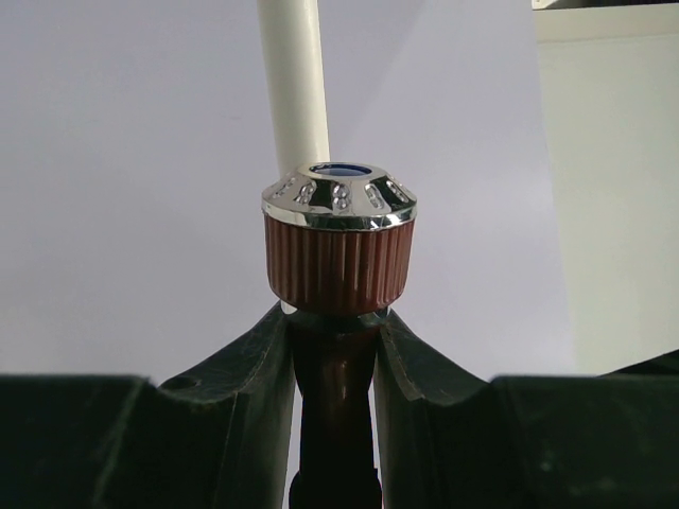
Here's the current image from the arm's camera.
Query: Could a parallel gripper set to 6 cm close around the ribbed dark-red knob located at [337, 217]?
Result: yes
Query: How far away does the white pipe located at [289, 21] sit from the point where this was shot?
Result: 15.3 cm
